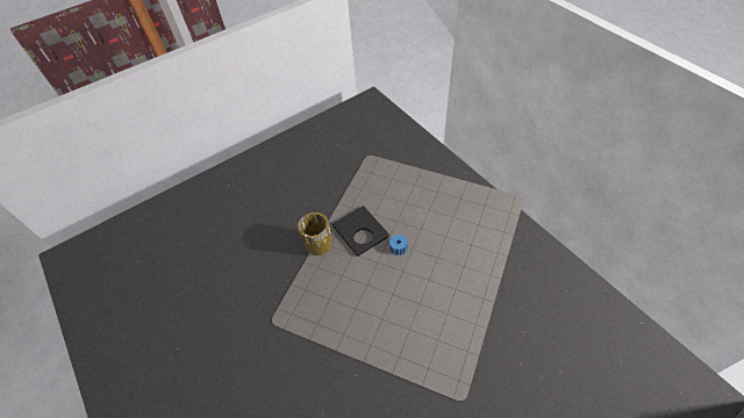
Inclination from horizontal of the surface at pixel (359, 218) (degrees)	0°
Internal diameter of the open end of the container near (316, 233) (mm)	45 mm
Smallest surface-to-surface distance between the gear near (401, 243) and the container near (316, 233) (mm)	105 mm
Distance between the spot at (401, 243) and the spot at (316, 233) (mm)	160 mm
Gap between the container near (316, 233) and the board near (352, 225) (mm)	18 mm
